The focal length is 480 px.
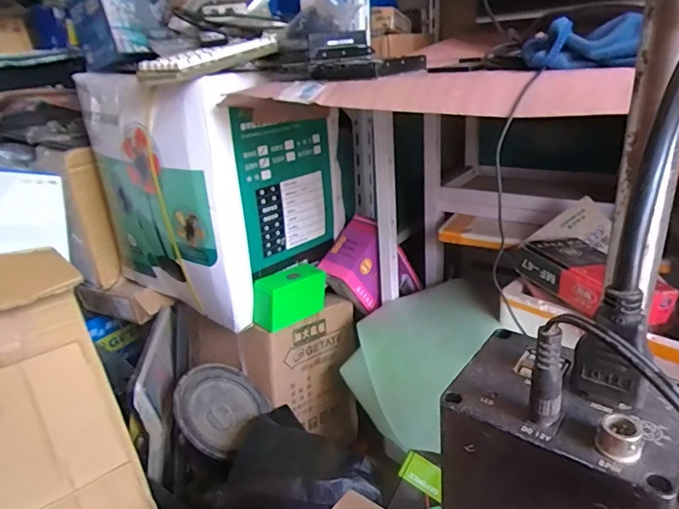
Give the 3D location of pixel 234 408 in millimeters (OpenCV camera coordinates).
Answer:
(-219, 323, 998)

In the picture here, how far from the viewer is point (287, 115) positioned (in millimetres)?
923

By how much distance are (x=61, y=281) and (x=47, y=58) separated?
5.428 feet

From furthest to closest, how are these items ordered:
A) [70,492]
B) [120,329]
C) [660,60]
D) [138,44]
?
[120,329], [138,44], [70,492], [660,60]

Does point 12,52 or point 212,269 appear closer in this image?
point 212,269

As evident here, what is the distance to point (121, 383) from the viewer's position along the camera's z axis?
3.298 ft

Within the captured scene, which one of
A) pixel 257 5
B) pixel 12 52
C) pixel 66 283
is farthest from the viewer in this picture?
pixel 12 52

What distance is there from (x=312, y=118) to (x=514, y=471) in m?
0.907

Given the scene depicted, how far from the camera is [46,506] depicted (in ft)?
2.153

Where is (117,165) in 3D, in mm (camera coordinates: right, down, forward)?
(-529, -214, 1134)

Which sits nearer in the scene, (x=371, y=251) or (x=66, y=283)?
(x=66, y=283)

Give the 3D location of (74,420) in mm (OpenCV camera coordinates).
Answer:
(-408, 255, 732)

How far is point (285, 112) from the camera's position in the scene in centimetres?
91.4

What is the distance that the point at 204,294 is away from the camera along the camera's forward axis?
1.051m

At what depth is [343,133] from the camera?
1.088 meters

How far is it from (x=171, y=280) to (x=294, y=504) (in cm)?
61.4

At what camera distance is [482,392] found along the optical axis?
15.7 centimetres

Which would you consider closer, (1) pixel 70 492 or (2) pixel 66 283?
(1) pixel 70 492

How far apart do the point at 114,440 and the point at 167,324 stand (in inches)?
15.33

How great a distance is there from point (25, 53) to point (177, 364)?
1.557 metres

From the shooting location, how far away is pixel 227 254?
0.927 m

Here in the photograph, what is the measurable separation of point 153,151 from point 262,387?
536 mm

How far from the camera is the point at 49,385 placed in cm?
73.6
